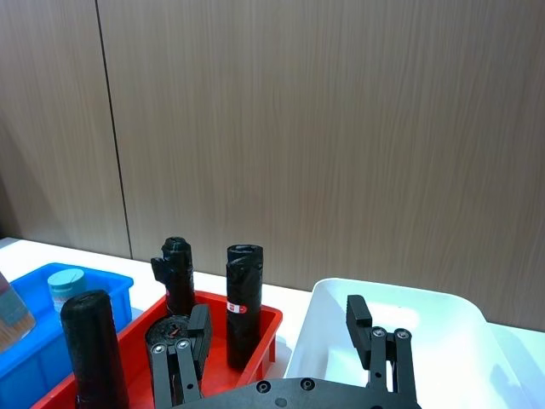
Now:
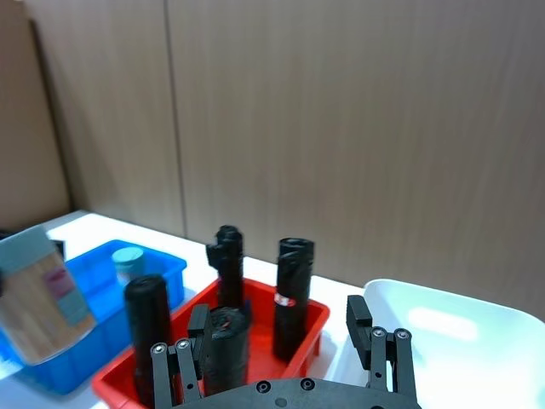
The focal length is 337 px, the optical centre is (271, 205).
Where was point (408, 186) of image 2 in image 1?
[348, 188]
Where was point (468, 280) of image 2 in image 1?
[408, 274]
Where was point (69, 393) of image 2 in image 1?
out of view
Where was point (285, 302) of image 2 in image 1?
[237, 310]
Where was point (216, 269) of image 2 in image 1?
[164, 284]
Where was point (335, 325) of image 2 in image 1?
[289, 329]
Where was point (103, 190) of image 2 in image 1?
[36, 213]
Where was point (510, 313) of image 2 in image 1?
[444, 298]
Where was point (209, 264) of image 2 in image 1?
[156, 279]
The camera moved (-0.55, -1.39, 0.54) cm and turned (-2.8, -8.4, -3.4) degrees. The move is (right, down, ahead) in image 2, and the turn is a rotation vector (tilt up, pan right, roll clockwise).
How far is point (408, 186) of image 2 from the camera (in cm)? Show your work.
Same point in image 1: (348, 188)
Lens distortion: small
Without the rotation = (348, 188) rotated by (2.8, 8.4, 3.4) degrees = (404, 177)
Disparity in y = 177 − 186 = -9 px, too small to triangulate
Estimated depth ≈ 52.4 cm
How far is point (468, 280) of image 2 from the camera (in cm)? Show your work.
Same point in image 1: (408, 274)
Lens distortion: small
Without the rotation = (408, 274) rotated by (2.8, 8.4, 3.4) degrees = (464, 271)
Disparity in y = 271 − 280 = -9 px, too small to triangulate
Estimated depth ≈ 52.9 cm
